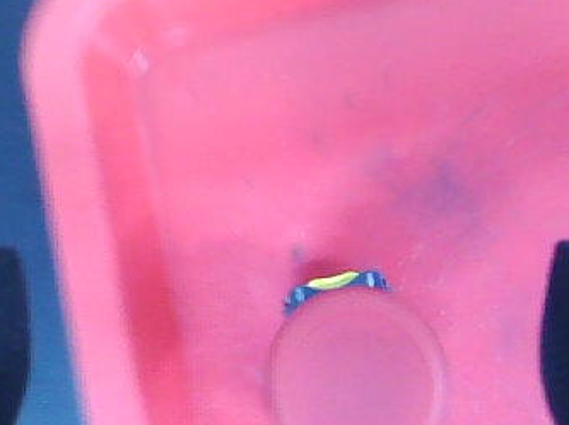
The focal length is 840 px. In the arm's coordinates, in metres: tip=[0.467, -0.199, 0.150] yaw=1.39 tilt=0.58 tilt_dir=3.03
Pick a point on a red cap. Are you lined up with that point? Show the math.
Red cap: pixel (359, 386)
Where the gripper would land: (300, 287)
Gap right in the picture ≈ 0.013 m
Gap up in the picture ≈ -0.021 m
Picture right, in the arm's axes = (cos(yaw), sin(yaw)) = (cos(1.39), sin(1.39)) = (0.180, 0.984)
Picture up, in the arm's axes = (-sin(yaw), cos(yaw)) = (-0.984, 0.180)
Move = gap right × picture right + gap up × picture up = 0.013 × (0.180, 0.984) + (-0.021) × (-0.984, 0.180) = (0.023, 0.009) m
New position = tip + move = (0.467, -0.199) + (0.023, 0.009) = (0.490, -0.190) m
Length of the move = √(0.023² + 0.009²) = 0.025 m
Lined up (within 0.02 m)? 0.025 ≥ 0.02, so no
